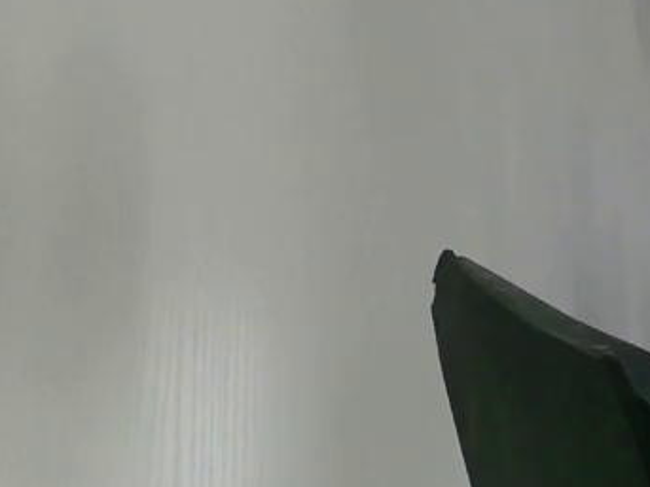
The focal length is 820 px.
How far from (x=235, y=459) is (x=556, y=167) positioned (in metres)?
0.308

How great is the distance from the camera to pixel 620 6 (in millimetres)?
645

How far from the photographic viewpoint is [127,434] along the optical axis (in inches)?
13.16

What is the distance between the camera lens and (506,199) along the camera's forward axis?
52.3 centimetres

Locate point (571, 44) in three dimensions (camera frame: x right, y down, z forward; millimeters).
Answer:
(169, -140, 592)

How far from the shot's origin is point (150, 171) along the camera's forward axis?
0.350m

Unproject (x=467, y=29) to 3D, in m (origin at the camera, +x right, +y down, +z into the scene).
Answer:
(0.086, -0.132, 0.513)

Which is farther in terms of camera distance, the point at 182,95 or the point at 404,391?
the point at 404,391

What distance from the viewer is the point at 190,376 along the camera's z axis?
1.171 feet

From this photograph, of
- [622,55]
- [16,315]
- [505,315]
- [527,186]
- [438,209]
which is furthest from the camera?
[622,55]

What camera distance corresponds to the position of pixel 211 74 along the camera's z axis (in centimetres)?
37.8

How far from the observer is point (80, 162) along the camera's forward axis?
1.077 feet

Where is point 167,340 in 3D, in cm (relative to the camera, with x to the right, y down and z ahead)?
(-6.8, 4.1, 35.0)

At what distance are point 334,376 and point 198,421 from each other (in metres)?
0.082

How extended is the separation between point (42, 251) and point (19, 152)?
4.0cm

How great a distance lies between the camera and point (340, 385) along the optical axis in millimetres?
416

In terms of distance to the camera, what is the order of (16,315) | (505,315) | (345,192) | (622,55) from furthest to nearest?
(622,55) > (345,192) > (16,315) > (505,315)

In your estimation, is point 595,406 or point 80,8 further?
point 80,8

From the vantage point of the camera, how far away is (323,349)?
0.410m

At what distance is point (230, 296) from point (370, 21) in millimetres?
181

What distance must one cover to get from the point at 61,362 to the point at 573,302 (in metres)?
0.357

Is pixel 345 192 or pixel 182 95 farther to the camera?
pixel 345 192

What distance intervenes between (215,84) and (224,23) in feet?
0.104
